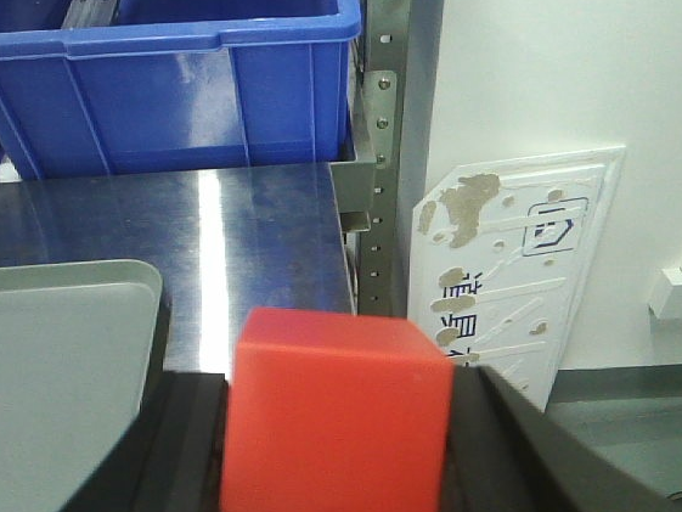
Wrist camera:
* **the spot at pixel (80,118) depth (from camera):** 52.2 centimetres
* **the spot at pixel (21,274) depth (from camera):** 44.9 centimetres
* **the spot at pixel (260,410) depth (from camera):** 8.7 centimetres
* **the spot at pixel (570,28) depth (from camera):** 75.3 centimetres
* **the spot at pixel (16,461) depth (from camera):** 34.9 centimetres
